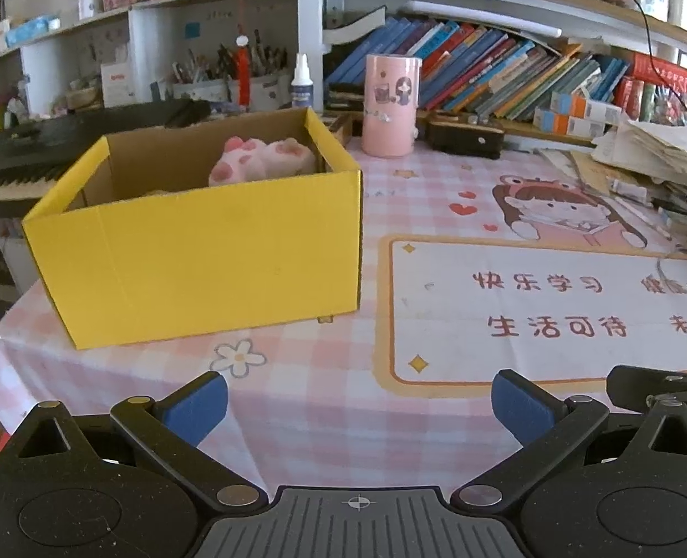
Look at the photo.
In this image, which is closer: the yellow cardboard box near (x=204, y=259) or the pink plush toy near (x=262, y=159)?
the yellow cardboard box
Compare the depth of point (x=100, y=460) and the keyboard near (x=26, y=148). Which is farther?
the keyboard near (x=26, y=148)
Depth to point (x=598, y=170), please. (Unit: centimetres)
~60.3 centimetres
How much distance separates the camera from point (x=391, y=224)? (Unit: centimetres)
~44.6 centimetres
how far is the yellow cardboard box near (x=204, y=259) from the keyboard near (x=26, y=148) in real life
(Unit: centimetres)
~77.7 centimetres
Determine whether point (x=477, y=192) is located at a distance greater than 20 centimetres from the camera. (Y/N)
Y
Do you think point (x=403, y=135) or point (x=516, y=277) is closer to the camera?
point (x=516, y=277)
